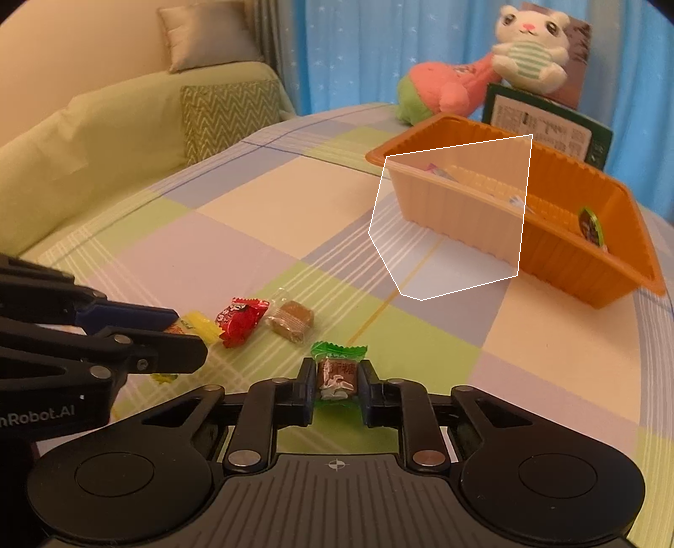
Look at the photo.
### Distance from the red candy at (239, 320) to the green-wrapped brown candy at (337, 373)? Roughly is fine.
I get 0.07 m.

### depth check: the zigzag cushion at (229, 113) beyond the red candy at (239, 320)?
yes

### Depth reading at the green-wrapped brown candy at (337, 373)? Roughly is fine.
0.13 m or so.

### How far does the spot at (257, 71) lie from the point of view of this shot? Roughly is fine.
1.10 m from the camera.

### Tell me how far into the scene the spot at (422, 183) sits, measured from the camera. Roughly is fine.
Approximately 0.23 m.

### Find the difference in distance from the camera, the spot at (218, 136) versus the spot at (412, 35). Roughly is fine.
Just about 0.33 m.

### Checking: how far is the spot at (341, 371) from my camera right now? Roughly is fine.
Depth: 0.13 m.

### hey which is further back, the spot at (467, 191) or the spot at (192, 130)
The spot at (192, 130) lies farther out.

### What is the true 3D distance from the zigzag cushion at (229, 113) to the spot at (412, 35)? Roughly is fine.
That's roughly 0.71 m.

